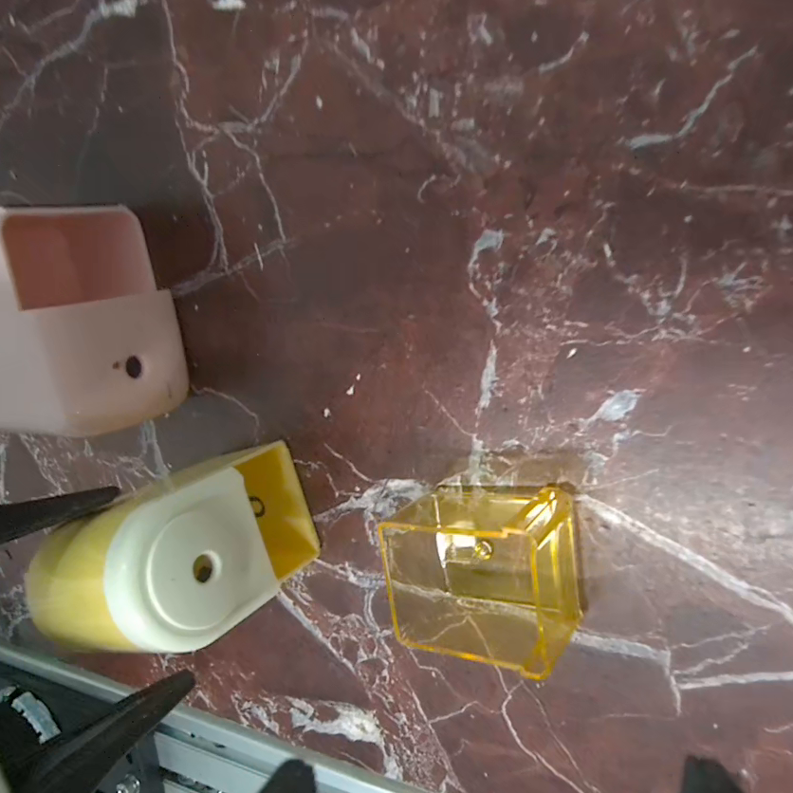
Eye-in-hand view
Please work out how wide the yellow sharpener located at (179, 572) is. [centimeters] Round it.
5 centimeters
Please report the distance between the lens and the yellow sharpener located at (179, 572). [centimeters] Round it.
20 centimeters
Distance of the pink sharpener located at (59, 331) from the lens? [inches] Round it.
9 inches
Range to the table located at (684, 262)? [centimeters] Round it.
18 centimeters
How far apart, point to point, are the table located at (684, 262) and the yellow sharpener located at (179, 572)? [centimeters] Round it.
18 centimeters
